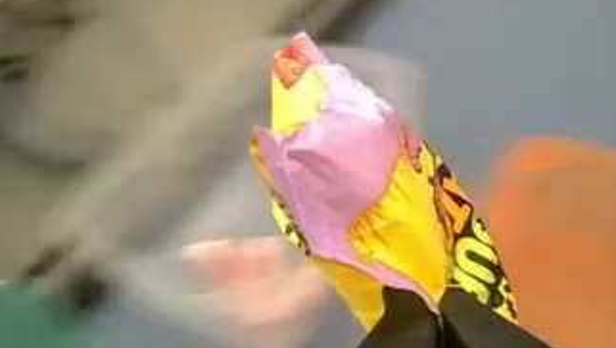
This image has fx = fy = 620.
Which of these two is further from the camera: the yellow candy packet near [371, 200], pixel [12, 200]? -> pixel [12, 200]
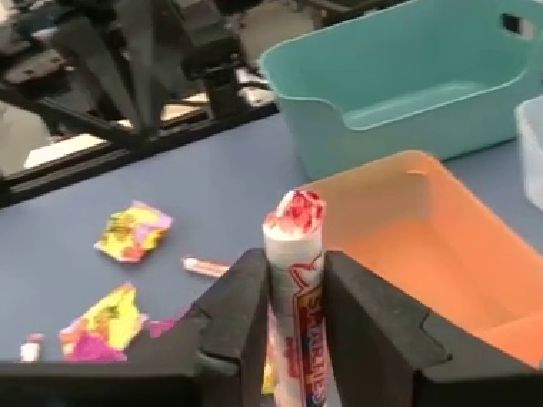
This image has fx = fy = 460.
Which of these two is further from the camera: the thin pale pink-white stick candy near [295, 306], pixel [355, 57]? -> pixel [355, 57]
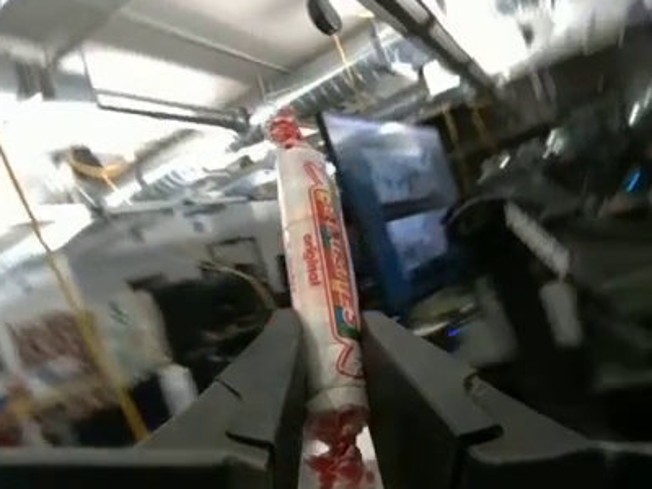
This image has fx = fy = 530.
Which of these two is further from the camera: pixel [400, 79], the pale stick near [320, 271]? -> pixel [400, 79]
